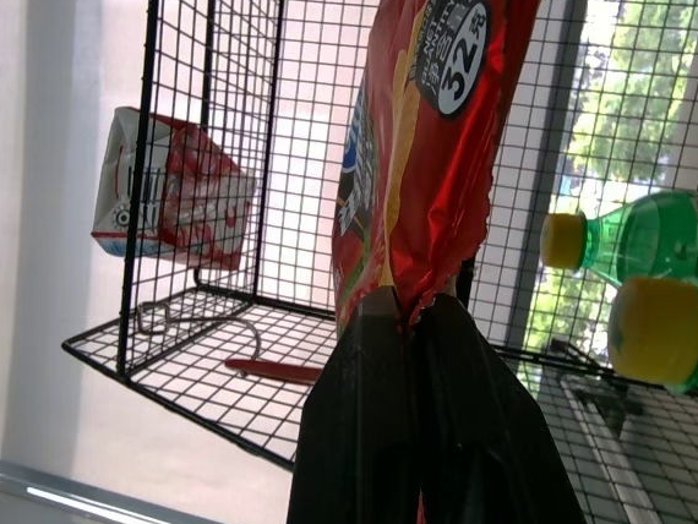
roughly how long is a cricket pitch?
about 20 metres (22 yards)
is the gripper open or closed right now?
it's closed, pinching a packet.
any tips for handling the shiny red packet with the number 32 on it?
hold it gently, don't crush or tear it
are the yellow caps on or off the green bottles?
they're on
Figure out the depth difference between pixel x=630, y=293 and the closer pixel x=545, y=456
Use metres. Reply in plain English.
The front-to-back separation from pixel x=545, y=456 back to pixel x=630, y=293 is 0.094 meters.
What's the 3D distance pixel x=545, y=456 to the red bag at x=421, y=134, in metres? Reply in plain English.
Measured point to point, pixel x=545, y=456 and the red bag at x=421, y=134 are 0.055 meters apart.
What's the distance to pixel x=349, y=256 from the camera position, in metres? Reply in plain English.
From the viewpoint of this photo, pixel x=349, y=256 is 0.162 meters away.
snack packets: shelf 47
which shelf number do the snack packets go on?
shelf 47
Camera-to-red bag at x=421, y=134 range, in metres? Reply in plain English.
The picture puts the red bag at x=421, y=134 at a depth of 0.086 meters.
